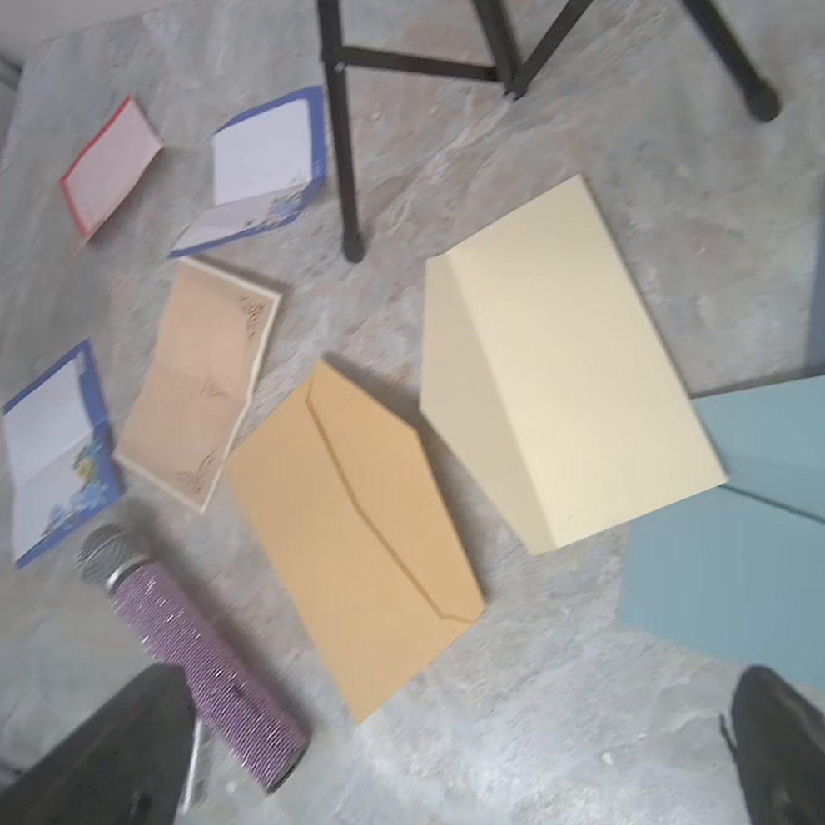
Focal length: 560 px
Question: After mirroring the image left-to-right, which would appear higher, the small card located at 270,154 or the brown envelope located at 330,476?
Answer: the small card

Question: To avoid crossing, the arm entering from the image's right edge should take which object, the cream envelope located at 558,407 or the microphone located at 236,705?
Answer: the cream envelope

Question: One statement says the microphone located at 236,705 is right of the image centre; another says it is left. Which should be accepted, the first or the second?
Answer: the second

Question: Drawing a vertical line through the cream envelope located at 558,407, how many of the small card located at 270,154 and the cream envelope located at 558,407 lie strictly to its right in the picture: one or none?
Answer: none

